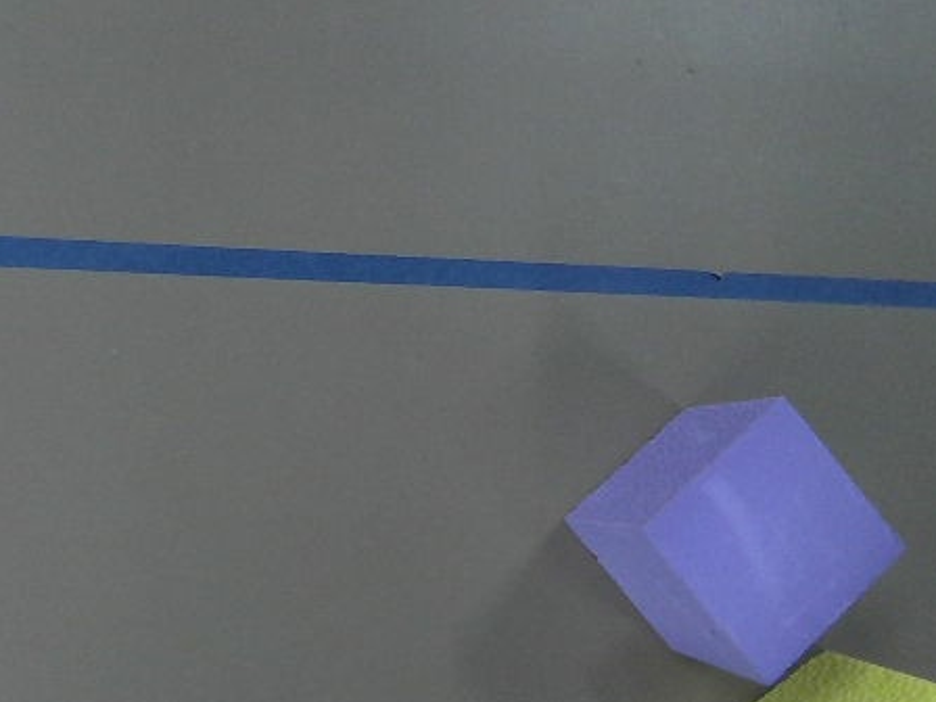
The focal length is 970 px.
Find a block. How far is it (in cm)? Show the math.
Pixel: (736, 533)
Endpoints: (653, 440), (825, 630)
Size in pixels = √((825 - 653)² + (630 - 440)²) = 256 px
True size ≈ 7.8 cm
Distance from the camera = focal length · true size / size in pixels = 970 · 7.8 / 256 = 29.6 cm
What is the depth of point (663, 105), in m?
0.353
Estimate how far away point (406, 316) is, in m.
0.331
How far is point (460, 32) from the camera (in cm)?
34.2
